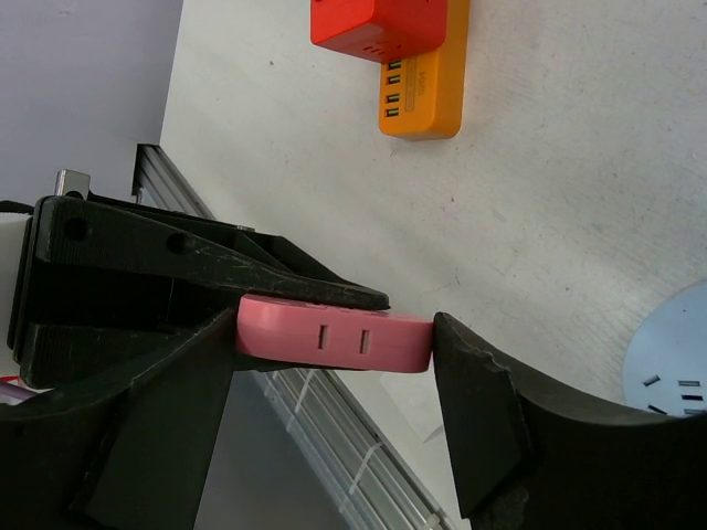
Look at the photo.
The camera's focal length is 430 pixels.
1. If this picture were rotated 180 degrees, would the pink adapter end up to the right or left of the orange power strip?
Right.
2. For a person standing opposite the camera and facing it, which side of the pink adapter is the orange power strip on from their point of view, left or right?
Left.
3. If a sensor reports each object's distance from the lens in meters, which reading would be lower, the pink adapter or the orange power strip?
The pink adapter.
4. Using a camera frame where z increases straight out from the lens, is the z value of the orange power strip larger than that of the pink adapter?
Yes.
